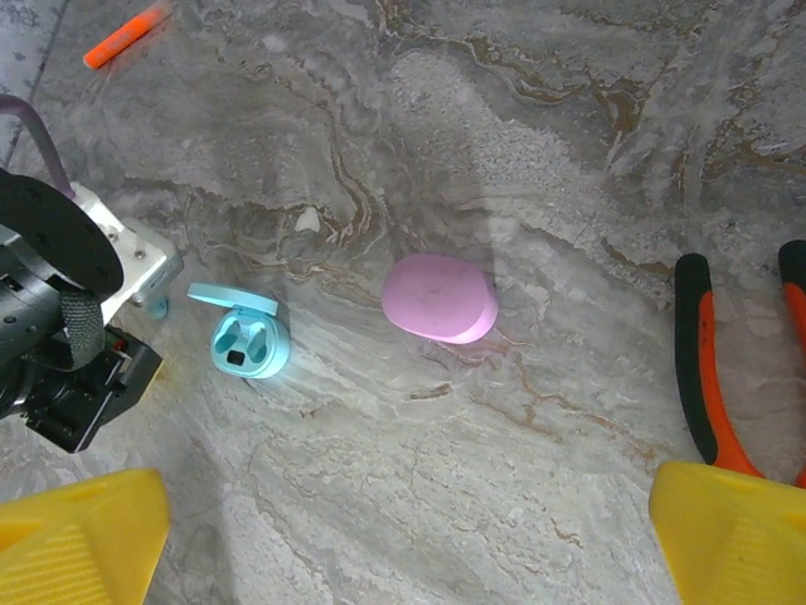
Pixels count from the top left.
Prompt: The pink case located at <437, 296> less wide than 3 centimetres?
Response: no

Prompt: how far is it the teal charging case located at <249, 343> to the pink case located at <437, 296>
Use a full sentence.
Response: The segment joining the teal charging case located at <249, 343> and the pink case located at <437, 296> has a length of 13.5 centimetres.

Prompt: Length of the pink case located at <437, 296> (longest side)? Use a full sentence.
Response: The longest visible dimension of the pink case located at <437, 296> is 6.0 centimetres.

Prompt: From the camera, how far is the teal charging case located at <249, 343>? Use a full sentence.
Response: The teal charging case located at <249, 343> is at a depth of 30.6 centimetres.

